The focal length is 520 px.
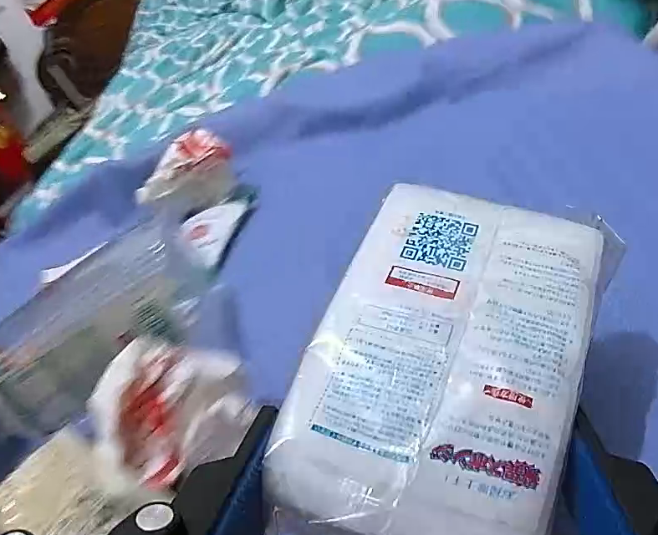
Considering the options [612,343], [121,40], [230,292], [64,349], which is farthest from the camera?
[121,40]

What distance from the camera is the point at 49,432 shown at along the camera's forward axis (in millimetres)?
228

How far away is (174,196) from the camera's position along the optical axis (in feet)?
1.150

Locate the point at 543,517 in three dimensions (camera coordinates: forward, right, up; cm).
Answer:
(8.2, 3.9, -4.7)

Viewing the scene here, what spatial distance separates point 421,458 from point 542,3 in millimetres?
500

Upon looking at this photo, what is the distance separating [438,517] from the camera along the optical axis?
0.281 feet

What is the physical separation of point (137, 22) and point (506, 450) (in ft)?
6.615

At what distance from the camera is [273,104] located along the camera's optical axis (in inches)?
16.50

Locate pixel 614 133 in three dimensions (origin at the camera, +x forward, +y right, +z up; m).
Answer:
(0.228, 0.143, 0.072)

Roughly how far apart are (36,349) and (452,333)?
200 mm

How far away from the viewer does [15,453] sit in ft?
0.733

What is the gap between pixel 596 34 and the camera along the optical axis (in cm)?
30.7

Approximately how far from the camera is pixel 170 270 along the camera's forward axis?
223 mm

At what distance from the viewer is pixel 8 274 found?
0.497m

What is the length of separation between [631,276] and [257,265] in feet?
0.612

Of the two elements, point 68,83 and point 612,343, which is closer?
point 612,343

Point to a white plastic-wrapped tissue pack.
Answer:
(453, 376)

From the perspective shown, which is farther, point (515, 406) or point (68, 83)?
point (68, 83)
